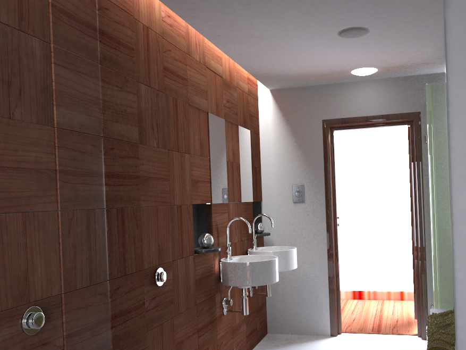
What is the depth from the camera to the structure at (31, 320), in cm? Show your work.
Edges: (33, 306), (33, 334)
Actual size across the view: about 10.0 cm
Apparent size = 334 - 306 = 28 px
Focal length: about 470 px
Distance = focal length * actual size / apparent size = 470 * 10.0 / 28 = 167.9 cm
